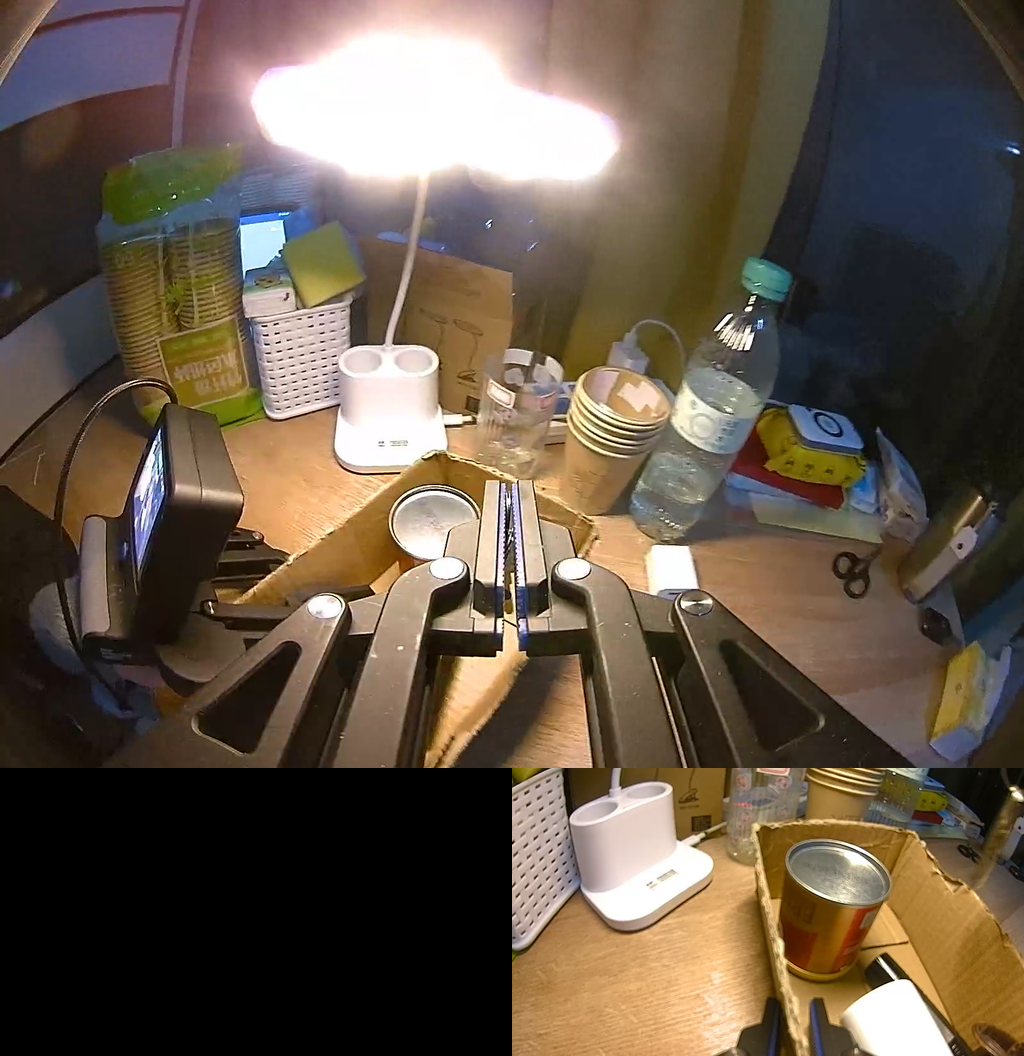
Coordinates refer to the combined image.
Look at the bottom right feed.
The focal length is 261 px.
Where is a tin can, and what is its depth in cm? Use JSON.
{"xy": [837, 906], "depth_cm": 11.0}
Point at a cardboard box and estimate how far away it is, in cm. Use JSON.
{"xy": [984, 940], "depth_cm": 12.4}
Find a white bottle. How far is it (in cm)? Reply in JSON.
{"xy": [899, 1032], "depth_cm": 9.7}
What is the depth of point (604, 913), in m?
0.147
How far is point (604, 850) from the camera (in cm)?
13.9
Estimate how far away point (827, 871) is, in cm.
12.6
